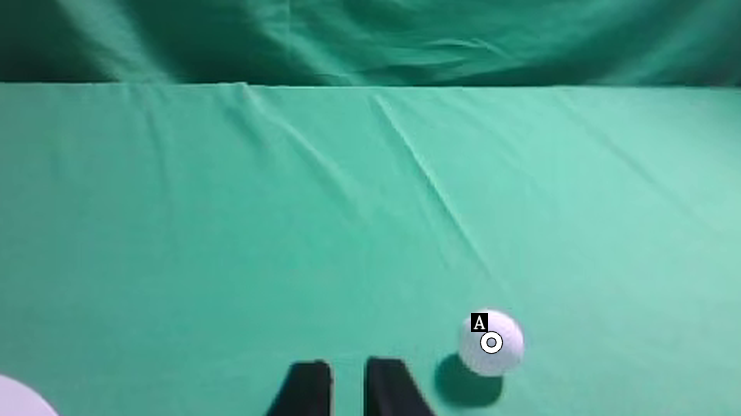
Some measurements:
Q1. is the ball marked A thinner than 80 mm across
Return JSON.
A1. {"estimate": true}

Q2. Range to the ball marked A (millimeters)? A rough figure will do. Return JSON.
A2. {"estimate_mm": 452}

